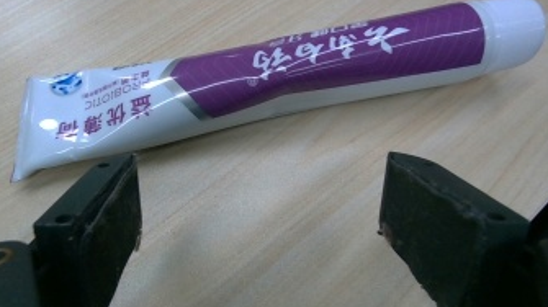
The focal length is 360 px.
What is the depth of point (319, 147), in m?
0.139
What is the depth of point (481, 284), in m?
0.064
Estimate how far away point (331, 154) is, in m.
0.137
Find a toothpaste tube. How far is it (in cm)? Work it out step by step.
Position in the image: (100, 111)
Endpoints: (19, 130), (541, 13)
Size in pixels = sqrt((541 - 19)**2 + (130 - 13)**2) = 535 px
True size ~ 19.8 cm
Distance from the camera = focal length * true size / size in pixels = 360 * 19.8 / 535 = 13.3 cm
